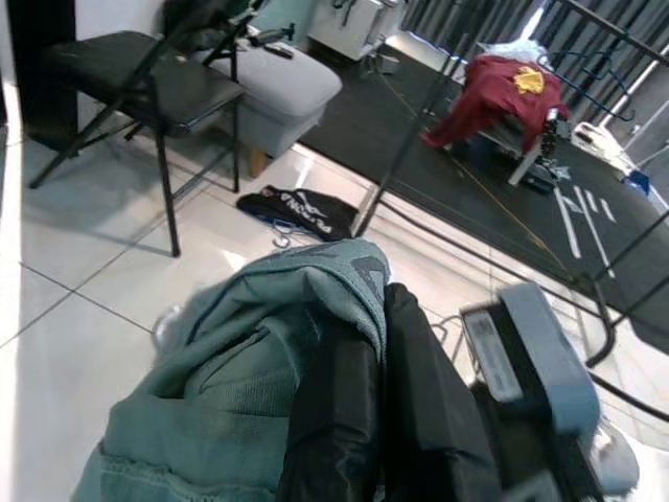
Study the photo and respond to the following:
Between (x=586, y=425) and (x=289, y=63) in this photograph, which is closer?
(x=586, y=425)

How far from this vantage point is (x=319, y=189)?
1693 millimetres

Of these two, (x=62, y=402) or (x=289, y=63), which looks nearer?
(x=62, y=402)

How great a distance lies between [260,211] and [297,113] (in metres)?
0.344

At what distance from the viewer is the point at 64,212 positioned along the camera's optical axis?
3.541 ft

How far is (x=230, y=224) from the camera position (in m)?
1.325

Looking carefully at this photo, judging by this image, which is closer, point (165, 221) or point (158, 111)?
point (158, 111)

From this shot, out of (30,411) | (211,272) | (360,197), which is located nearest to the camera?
(30,411)

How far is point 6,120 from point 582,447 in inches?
57.35

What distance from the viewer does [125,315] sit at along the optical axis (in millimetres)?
963

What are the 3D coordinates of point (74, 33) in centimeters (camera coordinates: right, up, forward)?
(-67.5, 55.4, 106.7)

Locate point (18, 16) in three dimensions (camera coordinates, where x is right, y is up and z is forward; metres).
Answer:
(-0.788, 0.577, 1.033)

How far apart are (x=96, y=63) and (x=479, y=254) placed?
151.7 centimetres

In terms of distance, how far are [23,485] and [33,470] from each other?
24mm

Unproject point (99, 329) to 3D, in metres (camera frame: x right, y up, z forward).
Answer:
(-0.524, -0.167, 0.918)

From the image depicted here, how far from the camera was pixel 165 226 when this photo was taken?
3.918 ft

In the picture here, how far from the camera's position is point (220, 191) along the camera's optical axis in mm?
1418

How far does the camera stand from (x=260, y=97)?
1370 millimetres

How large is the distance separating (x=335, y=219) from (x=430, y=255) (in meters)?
0.430

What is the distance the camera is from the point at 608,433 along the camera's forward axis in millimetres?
209

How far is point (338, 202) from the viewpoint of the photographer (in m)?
1.620

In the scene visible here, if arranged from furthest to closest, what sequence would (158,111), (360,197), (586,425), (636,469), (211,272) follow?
(360,197), (211,272), (158,111), (636,469), (586,425)

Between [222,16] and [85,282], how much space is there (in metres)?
0.685
